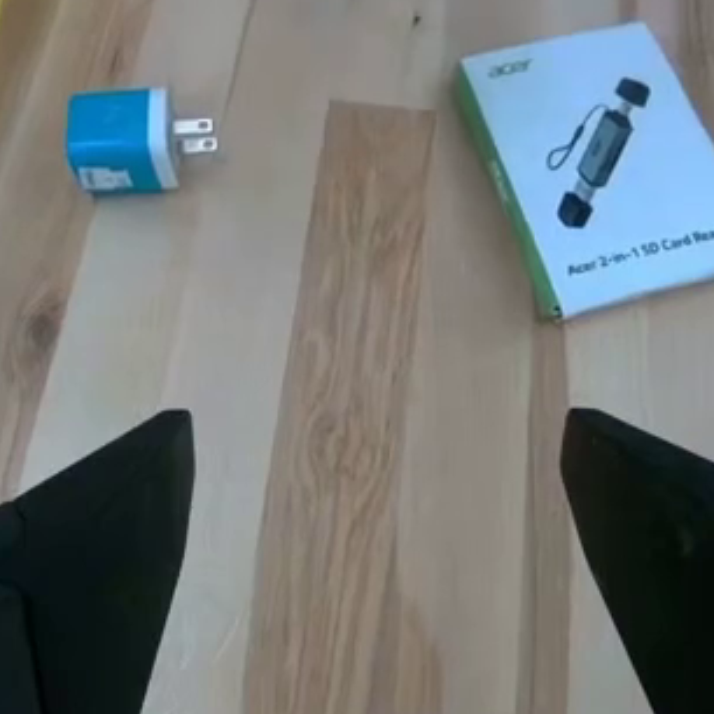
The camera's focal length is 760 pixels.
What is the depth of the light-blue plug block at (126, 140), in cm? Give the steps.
True size ~ 5.7 cm
Edge pixels: (65, 143), (212, 137)
Apparent size = sqrt((212 - 65)**2 + (143 - 137)**2) = 147 px
Depth = focal length * true size / apparent size = 760 * 5.7 / 147 = 29.5 cm
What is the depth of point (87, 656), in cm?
7.0
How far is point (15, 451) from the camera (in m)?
0.274
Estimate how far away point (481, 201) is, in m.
0.312
